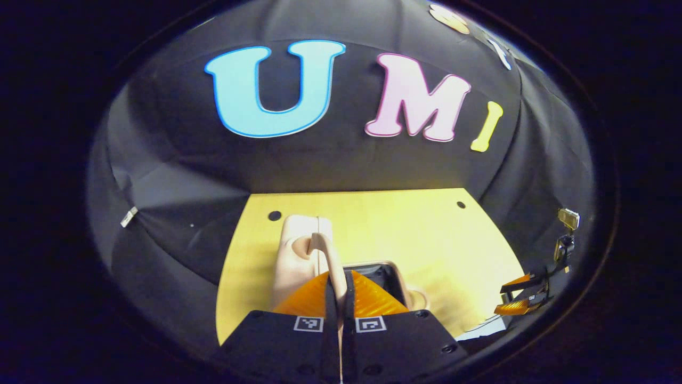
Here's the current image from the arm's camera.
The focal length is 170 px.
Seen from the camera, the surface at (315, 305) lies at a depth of 3.1 in.
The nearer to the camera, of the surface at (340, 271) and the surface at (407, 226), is the surface at (340, 271).
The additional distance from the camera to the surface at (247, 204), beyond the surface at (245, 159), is 5.9 in.
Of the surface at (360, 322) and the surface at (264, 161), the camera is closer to the surface at (360, 322).
